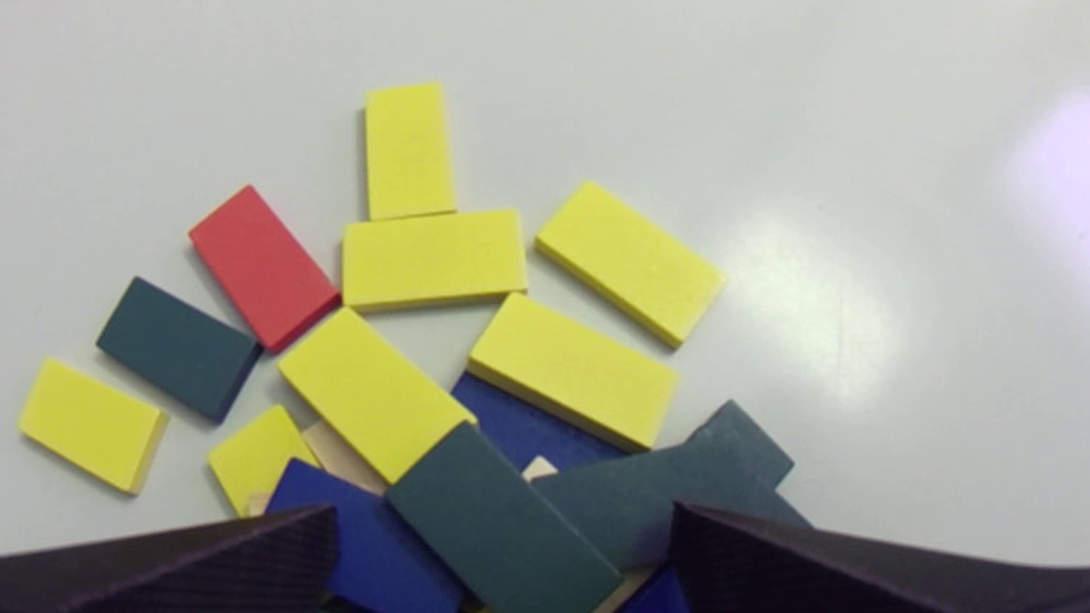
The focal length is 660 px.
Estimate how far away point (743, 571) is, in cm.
8.8
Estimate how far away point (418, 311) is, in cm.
14.9
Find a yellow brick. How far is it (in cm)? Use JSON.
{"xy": [87, 421], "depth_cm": 13.7}
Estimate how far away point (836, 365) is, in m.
0.145
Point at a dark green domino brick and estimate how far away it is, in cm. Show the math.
Pixel: (511, 547)
Endpoints: (460, 579), (542, 499)
Size in pixels = √((542 − 460)² + (579 − 499)²) = 115 px
Actual size ≈ 2.1 cm
Depth = focal length × actual size / size in pixels = 660 × 2.1 / 115 = 12.1 cm
